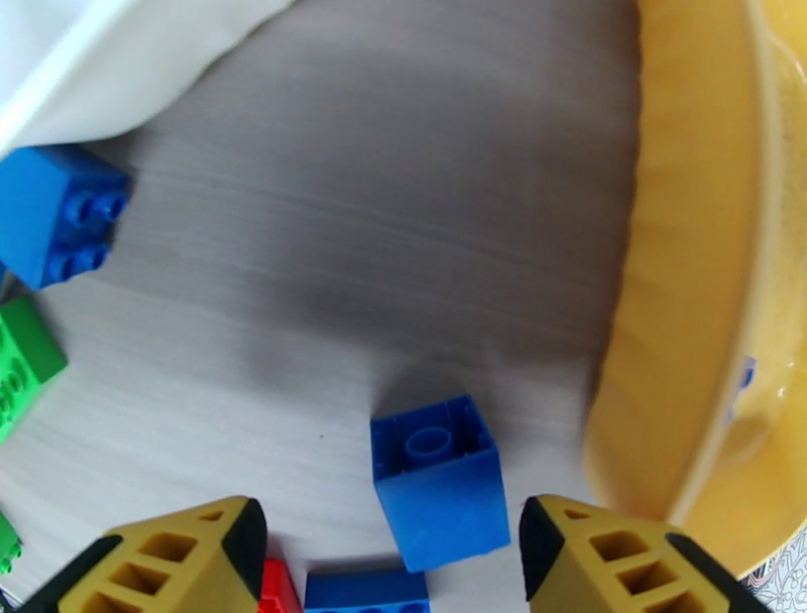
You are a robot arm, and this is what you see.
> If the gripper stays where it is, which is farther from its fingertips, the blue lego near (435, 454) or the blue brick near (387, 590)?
the blue brick
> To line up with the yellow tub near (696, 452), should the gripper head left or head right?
right
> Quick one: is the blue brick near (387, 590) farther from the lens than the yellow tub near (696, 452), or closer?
farther
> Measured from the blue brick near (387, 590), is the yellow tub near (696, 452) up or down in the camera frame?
up
